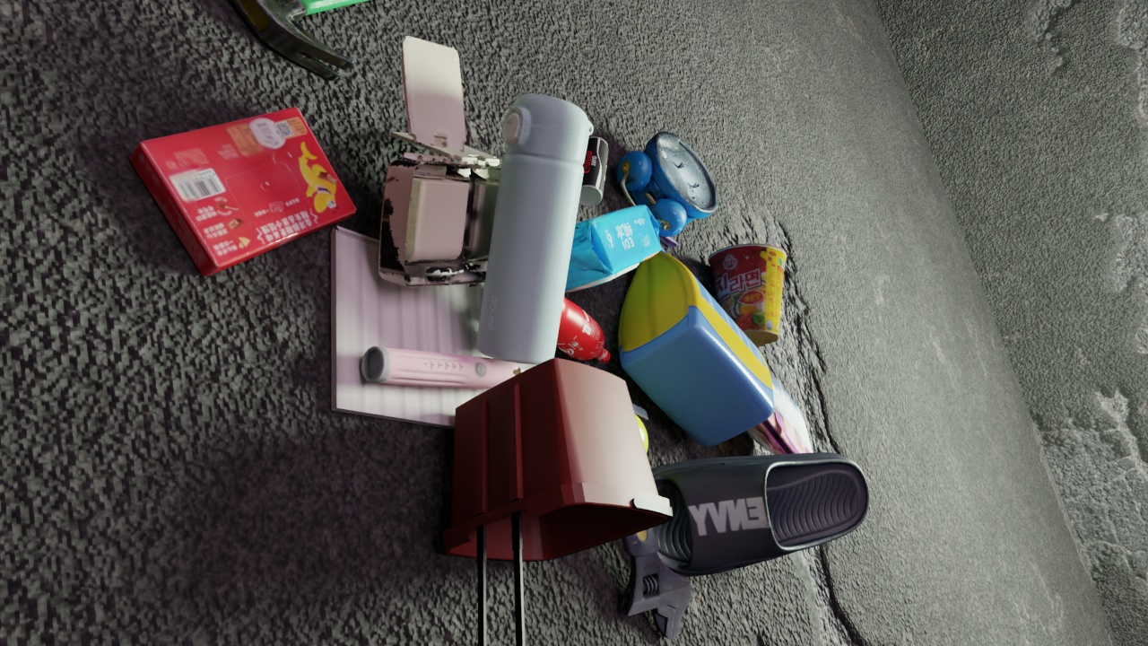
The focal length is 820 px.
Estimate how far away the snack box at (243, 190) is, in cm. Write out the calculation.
Edges: (162, 213), (321, 148)
Physical size parallel to the image plane ~ 11.8 cm
Size in the image = sqrt((321 - 162)**2 + (213 - 148)**2) = 172 px
Depth = focal length * physical size / size in the image = 820 * 11.8 / 172 = 56.3 cm
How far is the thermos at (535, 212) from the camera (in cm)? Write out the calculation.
Edges: (553, 96), (508, 360)
Physical size parallel to the image plane ~ 21.4 cm
Size in the image = sqrt((553 - 508)**2 + (360 - 96)**2) = 268 px
Depth = focal length * physical size / size in the image = 820 * 21.4 / 268 = 65.5 cm
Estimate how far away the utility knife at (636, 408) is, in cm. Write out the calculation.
Edges: (559, 359), (648, 420)
Physical size parallel to the image plane ~ 10.4 cm
Size in the image = sqrt((648 - 559)**2 + (420 - 359)**2) = 108 px
Depth = focal length * physical size / size in the image = 820 * 10.4 / 108 = 79.0 cm
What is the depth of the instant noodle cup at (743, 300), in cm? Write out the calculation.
Edges: (758, 244), (758, 346)
Physical size parallel to the image plane ~ 13.0 cm
Size in the image = 346 - 244 = 102 px
Depth = focal length * physical size / size in the image = 820 * 13.0 / 102 = 104.5 cm
